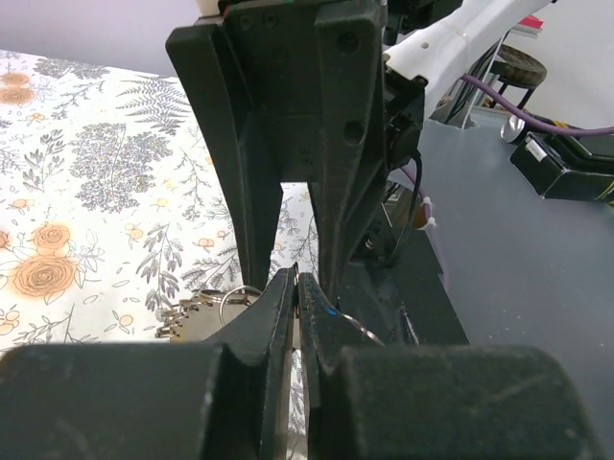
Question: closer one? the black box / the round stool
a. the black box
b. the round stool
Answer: a

